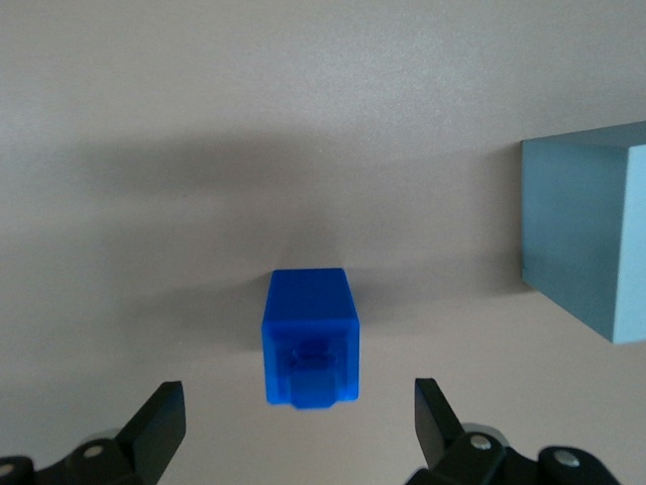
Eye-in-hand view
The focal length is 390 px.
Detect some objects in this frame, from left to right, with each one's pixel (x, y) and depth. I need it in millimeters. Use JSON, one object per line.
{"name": "blue plastic block", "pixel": [311, 322], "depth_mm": 173}
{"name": "blue plastic block", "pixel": [583, 237], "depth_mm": 183}

